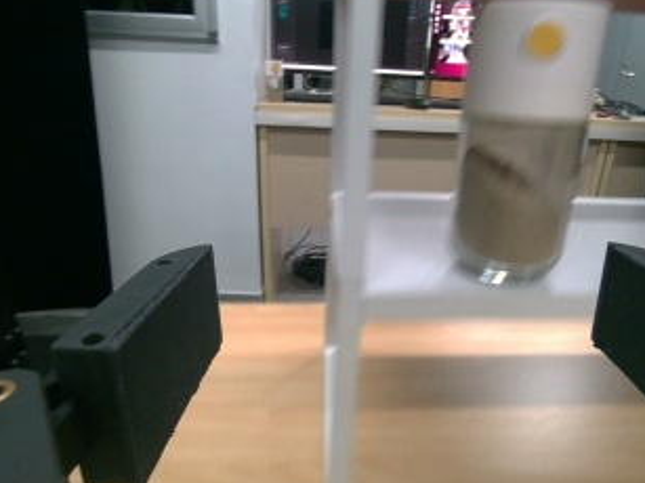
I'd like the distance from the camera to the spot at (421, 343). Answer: Approximately 43.9 cm
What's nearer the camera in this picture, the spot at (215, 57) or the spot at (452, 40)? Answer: The spot at (215, 57)
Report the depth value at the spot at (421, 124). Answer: Approximately 145.4 cm
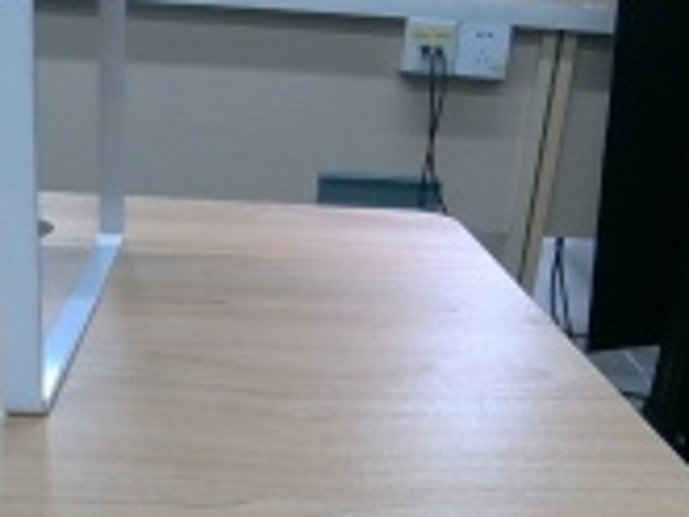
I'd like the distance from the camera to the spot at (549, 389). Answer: Approximately 37.9 cm
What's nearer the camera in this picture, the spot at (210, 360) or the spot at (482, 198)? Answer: The spot at (210, 360)
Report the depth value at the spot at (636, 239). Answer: Approximately 138.5 cm
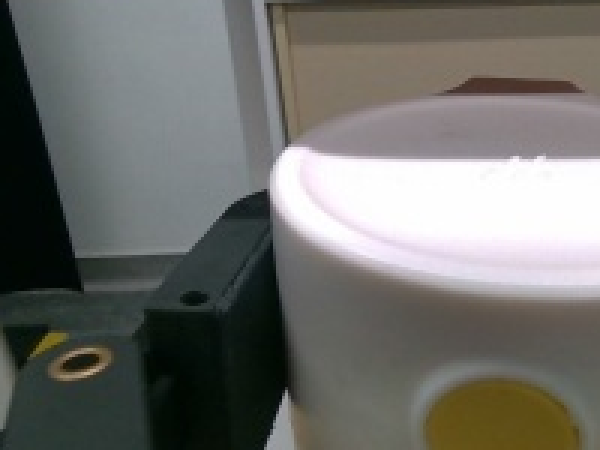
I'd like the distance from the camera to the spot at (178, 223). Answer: Approximately 164.3 cm
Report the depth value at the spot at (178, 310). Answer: Approximately 7.3 cm
